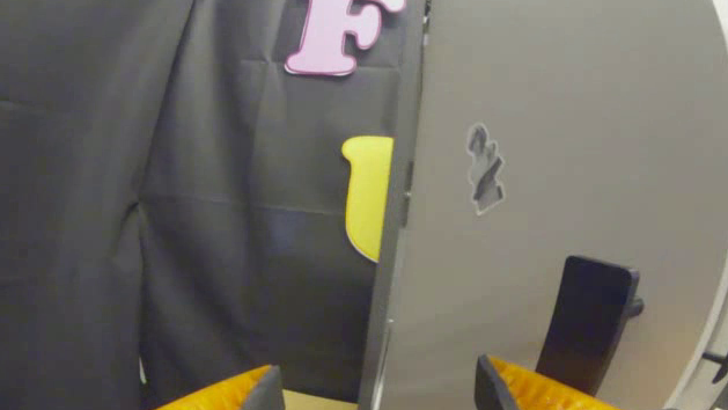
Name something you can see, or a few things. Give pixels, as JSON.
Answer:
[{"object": "dark handle", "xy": [588, 323]}]

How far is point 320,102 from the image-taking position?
0.91m

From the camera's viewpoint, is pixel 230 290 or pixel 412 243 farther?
pixel 230 290

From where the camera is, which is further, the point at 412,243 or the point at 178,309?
the point at 178,309

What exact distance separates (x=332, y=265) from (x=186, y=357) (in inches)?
22.04

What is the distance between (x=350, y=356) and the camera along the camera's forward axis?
0.91 m

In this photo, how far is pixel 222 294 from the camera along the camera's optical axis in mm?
921

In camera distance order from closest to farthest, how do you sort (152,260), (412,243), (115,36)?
(412,243) < (115,36) < (152,260)

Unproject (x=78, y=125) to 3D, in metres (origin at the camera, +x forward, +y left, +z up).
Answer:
(0.654, 0.672, 0.199)

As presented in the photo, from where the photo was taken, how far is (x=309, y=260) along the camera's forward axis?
35.74 inches

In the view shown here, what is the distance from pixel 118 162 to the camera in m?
0.80

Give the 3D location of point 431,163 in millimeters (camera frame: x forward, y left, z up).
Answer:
(314, -58, 40)

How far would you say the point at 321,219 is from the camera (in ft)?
2.97

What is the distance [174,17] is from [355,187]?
82.6 cm

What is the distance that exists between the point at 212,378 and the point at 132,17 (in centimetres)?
117.8

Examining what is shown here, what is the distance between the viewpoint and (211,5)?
3.081 feet

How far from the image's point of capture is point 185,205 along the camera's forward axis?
0.92m

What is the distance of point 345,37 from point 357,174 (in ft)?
1.45
